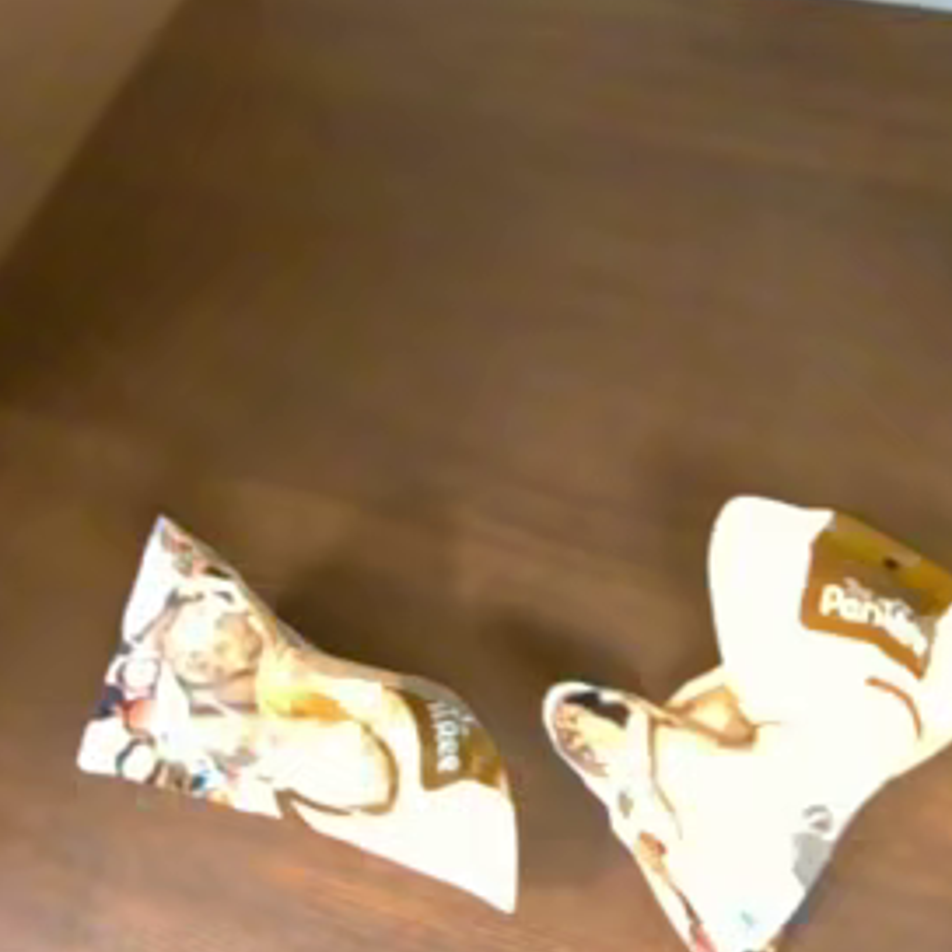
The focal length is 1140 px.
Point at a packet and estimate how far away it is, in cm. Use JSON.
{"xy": [253, 726], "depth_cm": 48.4}
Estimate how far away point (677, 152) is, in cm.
68.2
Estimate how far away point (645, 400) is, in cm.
59.9
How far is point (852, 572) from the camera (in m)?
0.486
